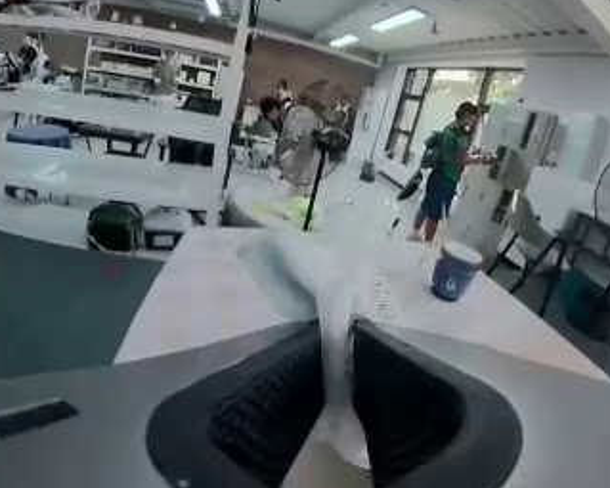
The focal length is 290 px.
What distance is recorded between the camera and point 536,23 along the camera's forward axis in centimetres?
210.2

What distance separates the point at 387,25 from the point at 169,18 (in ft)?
15.529

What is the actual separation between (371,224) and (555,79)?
2.894m

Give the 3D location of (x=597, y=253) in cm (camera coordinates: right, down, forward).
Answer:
(266.4, 22.8, 193.3)

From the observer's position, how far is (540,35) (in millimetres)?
2285

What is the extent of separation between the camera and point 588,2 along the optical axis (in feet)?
3.599

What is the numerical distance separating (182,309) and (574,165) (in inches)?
130.56

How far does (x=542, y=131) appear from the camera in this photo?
7.186 feet

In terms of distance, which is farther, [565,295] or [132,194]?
[565,295]

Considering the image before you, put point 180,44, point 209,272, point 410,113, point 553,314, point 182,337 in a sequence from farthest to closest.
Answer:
point 410,113 > point 553,314 > point 180,44 > point 209,272 > point 182,337

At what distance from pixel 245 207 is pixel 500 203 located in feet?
9.028

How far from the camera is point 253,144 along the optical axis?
167.22 inches

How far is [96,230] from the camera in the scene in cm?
159.3

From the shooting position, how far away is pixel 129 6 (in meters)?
4.500

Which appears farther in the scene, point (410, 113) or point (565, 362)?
point (410, 113)

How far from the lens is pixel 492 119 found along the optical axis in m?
2.863

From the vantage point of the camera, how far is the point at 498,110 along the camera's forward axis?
9.053ft

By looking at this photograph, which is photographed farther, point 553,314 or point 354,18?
point 354,18

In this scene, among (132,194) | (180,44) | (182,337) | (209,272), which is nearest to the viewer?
(182,337)

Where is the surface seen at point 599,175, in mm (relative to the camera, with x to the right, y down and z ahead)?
(2915, -547, 1974)

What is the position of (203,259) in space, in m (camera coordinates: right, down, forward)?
(-0.166, 0.028, 0.476)

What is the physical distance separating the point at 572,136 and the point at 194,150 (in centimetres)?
352.7

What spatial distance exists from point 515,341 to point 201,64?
22.143 feet
